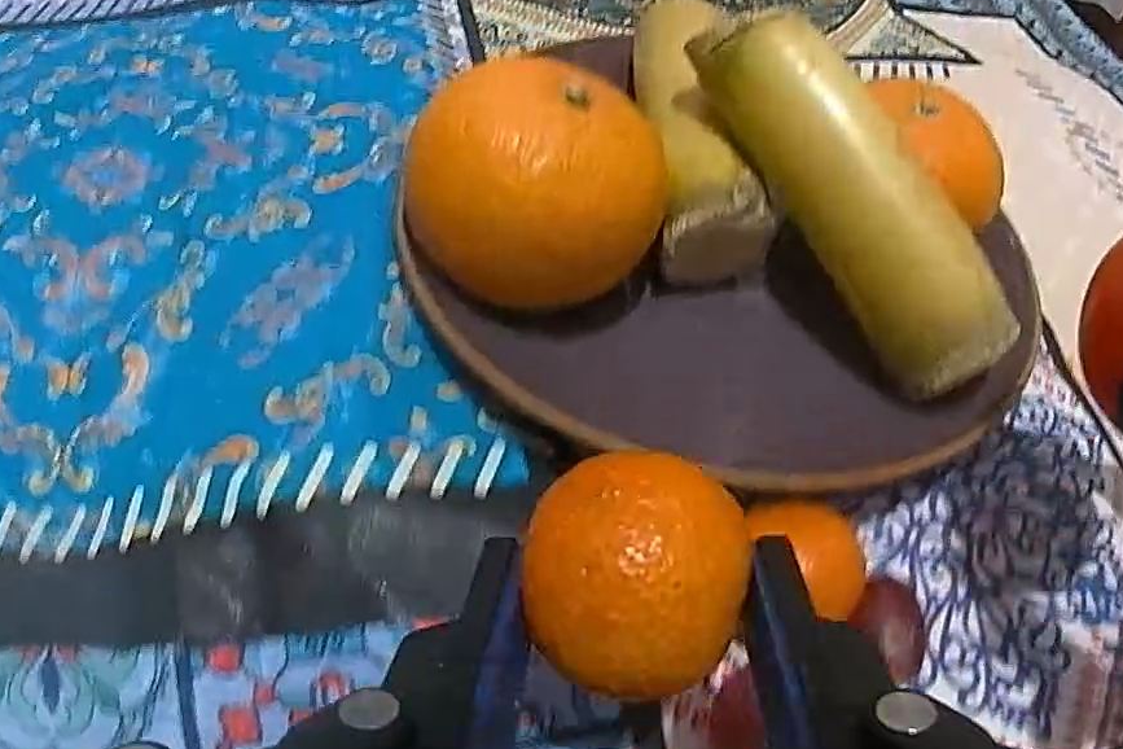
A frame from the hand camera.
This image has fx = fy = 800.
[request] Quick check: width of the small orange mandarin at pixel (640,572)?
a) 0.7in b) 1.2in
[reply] b) 1.2in
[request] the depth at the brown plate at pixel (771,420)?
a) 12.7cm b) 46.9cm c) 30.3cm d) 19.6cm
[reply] d) 19.6cm
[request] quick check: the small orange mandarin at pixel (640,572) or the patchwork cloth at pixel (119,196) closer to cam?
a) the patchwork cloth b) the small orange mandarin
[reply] b) the small orange mandarin
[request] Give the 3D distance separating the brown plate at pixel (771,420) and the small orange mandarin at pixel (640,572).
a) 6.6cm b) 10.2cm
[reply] b) 10.2cm
